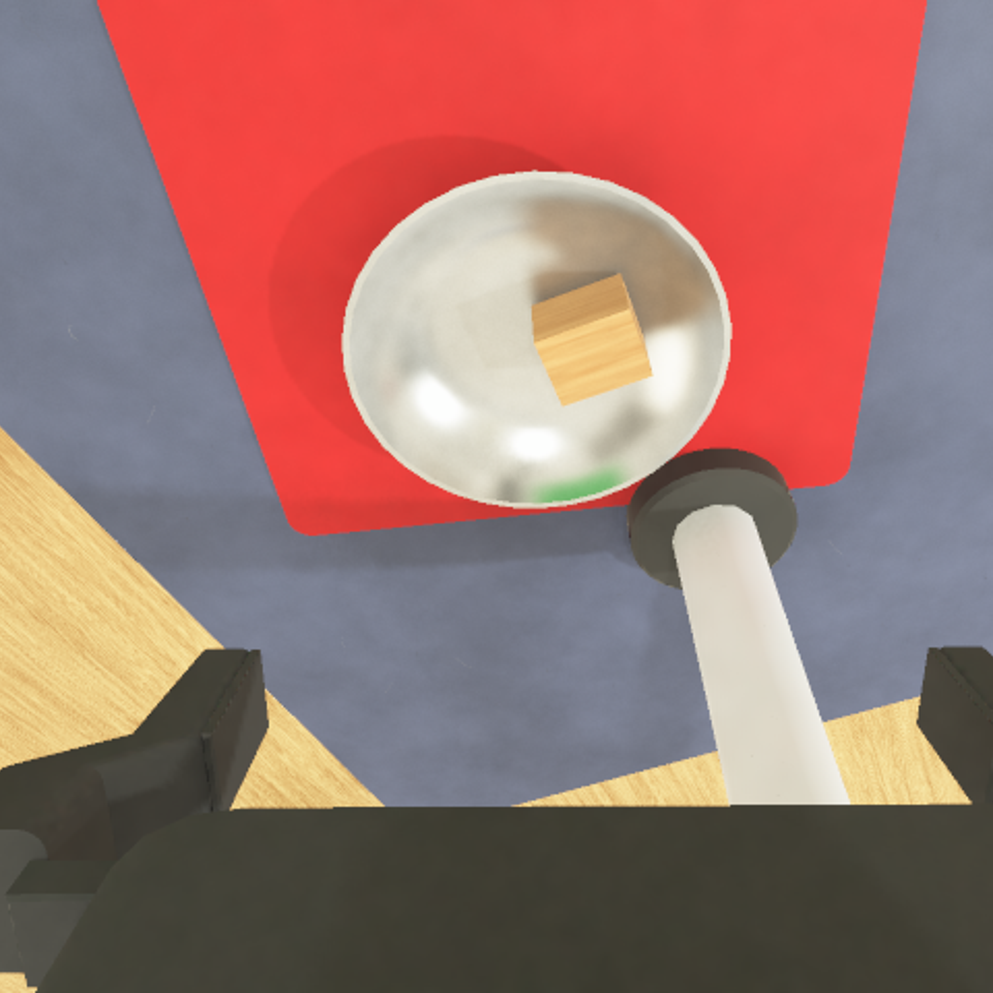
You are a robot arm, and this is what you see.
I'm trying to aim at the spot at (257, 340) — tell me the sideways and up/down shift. left: 5.4 in / up: 0.3 in
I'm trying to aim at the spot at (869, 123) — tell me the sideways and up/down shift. right: 5.0 in / up: 3.9 in
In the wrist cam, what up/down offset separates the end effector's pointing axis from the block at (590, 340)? up: 0.5 in
